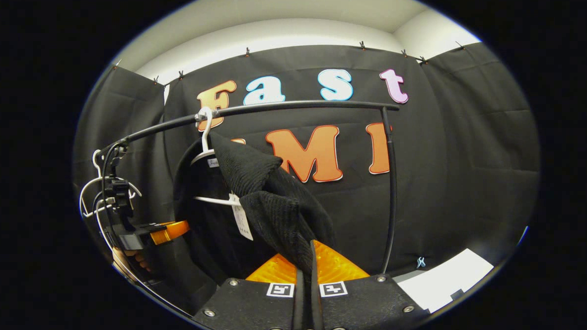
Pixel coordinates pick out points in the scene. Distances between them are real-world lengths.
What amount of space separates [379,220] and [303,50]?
4.345 ft

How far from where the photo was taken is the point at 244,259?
11.10 inches

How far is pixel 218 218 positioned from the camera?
0.949 feet

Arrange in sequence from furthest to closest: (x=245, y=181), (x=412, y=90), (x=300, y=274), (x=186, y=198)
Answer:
(x=412, y=90) → (x=186, y=198) → (x=245, y=181) → (x=300, y=274)

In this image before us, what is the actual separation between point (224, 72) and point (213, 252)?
1.110 meters

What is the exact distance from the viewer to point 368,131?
743mm

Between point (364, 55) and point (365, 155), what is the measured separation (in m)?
0.765

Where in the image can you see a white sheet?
[444, 284]

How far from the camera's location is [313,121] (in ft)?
2.519

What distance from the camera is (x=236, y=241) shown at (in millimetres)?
282

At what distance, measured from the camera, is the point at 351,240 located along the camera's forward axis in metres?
0.845

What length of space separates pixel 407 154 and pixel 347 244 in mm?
750

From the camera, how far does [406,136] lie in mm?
731

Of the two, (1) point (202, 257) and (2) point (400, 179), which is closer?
(1) point (202, 257)

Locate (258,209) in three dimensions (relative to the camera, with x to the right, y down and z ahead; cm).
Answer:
(-2.8, 3.9, 11.7)

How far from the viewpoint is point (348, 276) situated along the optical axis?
69 mm

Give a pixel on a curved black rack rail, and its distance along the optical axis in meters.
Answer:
(301,104), 0.287 meters

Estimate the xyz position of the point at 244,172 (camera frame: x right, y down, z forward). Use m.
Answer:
(-0.049, 0.008, 0.151)

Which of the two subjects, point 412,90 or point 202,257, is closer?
point 202,257
